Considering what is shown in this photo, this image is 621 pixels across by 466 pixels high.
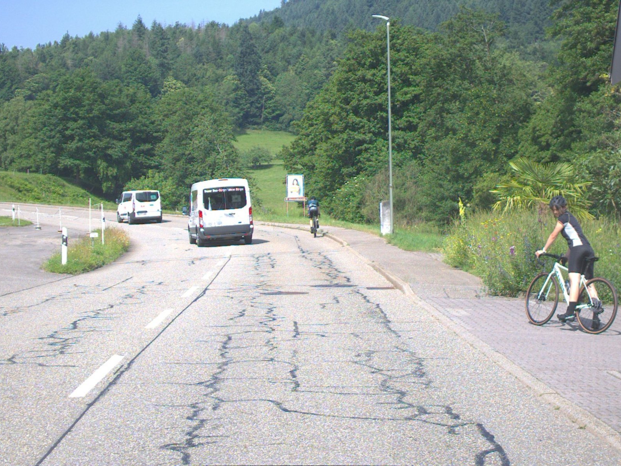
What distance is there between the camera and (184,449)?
27.2ft

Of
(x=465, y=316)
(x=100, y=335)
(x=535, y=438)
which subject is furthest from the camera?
(x=465, y=316)

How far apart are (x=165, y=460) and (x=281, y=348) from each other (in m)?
5.88

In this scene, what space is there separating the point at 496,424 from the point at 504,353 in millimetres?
3872

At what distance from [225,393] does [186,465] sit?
2.97 m

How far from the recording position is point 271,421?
9.34 m

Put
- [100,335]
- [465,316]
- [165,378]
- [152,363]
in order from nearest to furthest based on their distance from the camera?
[165,378], [152,363], [100,335], [465,316]

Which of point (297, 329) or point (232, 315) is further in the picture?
point (232, 315)

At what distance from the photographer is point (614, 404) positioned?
1005 cm

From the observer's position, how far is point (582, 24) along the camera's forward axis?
79789mm

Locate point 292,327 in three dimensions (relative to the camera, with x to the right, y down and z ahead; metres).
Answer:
(-0.22, 1.13, 15.99)

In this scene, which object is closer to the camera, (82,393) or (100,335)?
(82,393)

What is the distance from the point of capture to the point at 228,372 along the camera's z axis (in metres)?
11.9

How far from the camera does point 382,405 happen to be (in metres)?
10.2

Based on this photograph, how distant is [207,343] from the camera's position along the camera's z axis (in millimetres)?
14094

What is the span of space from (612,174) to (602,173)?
2.00 feet

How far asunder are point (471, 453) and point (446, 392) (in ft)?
8.76

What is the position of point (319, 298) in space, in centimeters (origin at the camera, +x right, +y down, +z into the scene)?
(14, 100, 2047)

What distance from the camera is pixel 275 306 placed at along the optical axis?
18.8 metres

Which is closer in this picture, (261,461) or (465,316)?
(261,461)

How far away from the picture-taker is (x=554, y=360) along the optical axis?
41.9 feet

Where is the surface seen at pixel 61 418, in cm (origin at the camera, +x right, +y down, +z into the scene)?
(-176, 130, 939)

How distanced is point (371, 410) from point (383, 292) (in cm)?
1178
